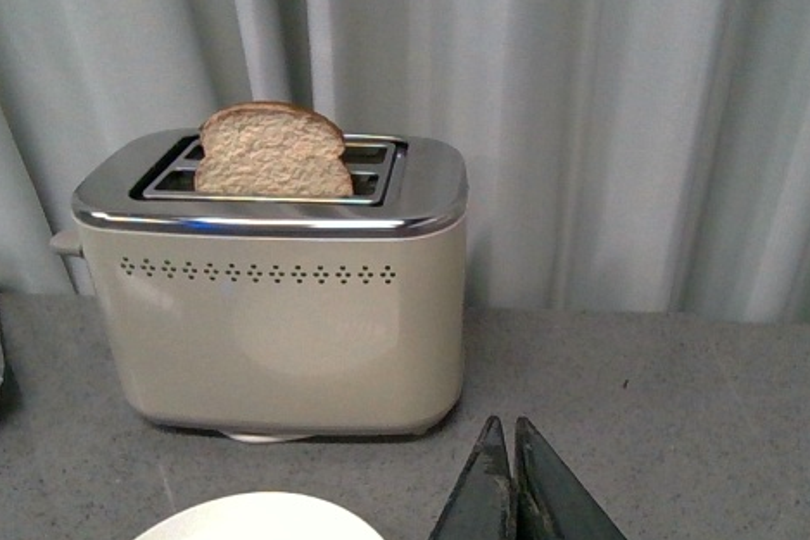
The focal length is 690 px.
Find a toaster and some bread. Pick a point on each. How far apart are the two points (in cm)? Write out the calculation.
Toaster: at (265, 316), depth: about 43.2 cm
Bread: at (268, 150), depth: about 43.8 cm
Difference in the image plane: about 10.5 cm
Depth difference = 43.8 - 43.2 = 0.6 cm
Total distance = sqrt(difference in the image plane^2 + depth difference^2) = sqrt(10.5^2 + 0.6^2) = 10.5 cm
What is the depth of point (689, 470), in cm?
47.7
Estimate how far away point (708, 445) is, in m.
0.497
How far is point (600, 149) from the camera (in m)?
0.616
